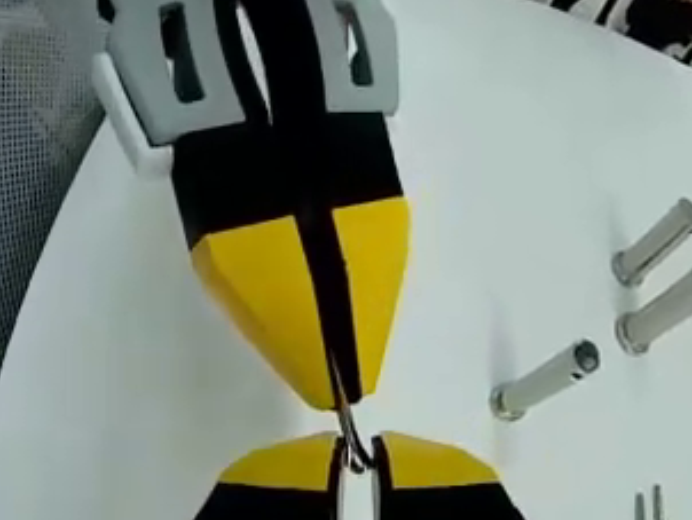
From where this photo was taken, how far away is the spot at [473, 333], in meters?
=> ~0.226 m
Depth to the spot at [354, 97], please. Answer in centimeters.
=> ~11.5 cm
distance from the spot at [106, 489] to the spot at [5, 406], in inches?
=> ~2.2 in
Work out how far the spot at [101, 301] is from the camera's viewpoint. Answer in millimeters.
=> ~196 mm
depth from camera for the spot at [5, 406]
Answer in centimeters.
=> ~16.1 cm
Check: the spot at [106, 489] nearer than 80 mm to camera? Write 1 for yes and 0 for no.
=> 0
